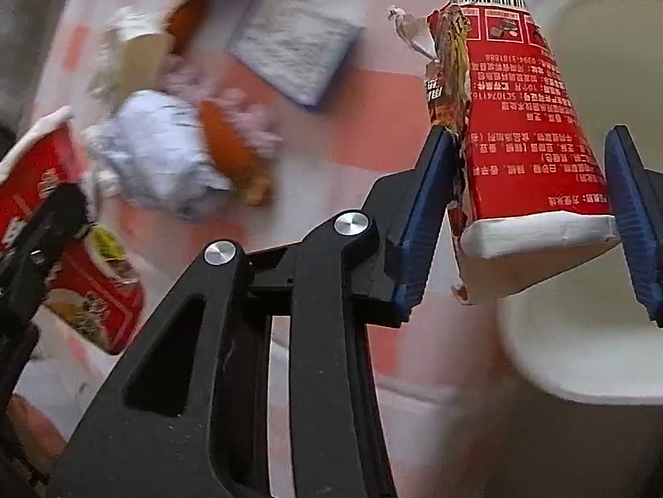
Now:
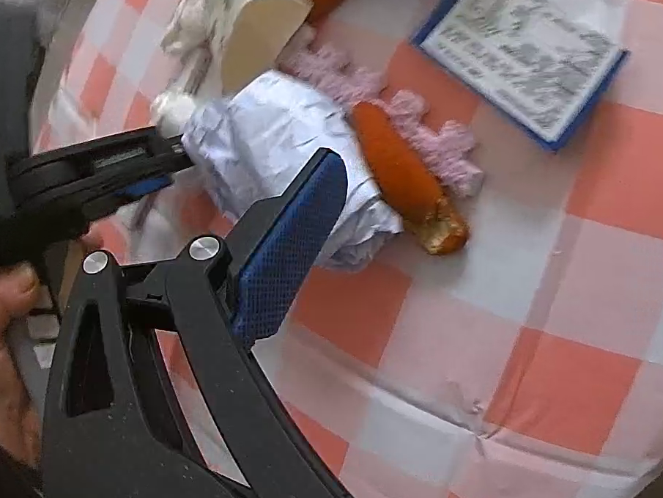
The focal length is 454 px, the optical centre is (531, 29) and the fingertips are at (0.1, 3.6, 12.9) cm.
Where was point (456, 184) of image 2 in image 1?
[260, 150]
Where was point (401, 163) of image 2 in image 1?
[226, 140]
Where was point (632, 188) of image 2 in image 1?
[375, 136]
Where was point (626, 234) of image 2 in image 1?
[372, 172]
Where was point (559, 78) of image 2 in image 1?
[310, 56]
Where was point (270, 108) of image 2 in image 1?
[140, 114]
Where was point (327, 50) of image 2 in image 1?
[186, 70]
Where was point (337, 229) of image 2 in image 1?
[179, 188]
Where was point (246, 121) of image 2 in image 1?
[128, 126]
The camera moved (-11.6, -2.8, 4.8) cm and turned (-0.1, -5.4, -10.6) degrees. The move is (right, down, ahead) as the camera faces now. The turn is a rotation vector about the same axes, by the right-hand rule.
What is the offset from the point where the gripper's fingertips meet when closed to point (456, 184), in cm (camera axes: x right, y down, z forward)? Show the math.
Same point in image 1: (260, 150)
Lens distortion: too large to triangulate
Depth ≈ 19.5 cm
Right of the camera ≈ -3.4 cm
Down from the camera ≈ 7.0 cm
Offset = (right, down, depth) - fingertips = (-3.4, 7.0, 19.5) - (0.1, 3.6, 12.9) = (-3.5, 3.4, 6.6) cm
Is that point where the fingertips would close? no
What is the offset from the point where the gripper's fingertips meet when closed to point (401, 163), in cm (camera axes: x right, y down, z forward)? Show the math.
Same point in image 1: (226, 140)
Lens distortion: too large to triangulate
Depth ≈ 19.1 cm
Right of the camera ≈ -5.8 cm
Down from the camera ≈ 6.0 cm
Offset = (right, down, depth) - fingertips = (-5.8, 6.0, 19.1) - (0.1, 3.6, 12.9) = (-5.9, 2.4, 6.2) cm
Is that point where the fingertips would close? no
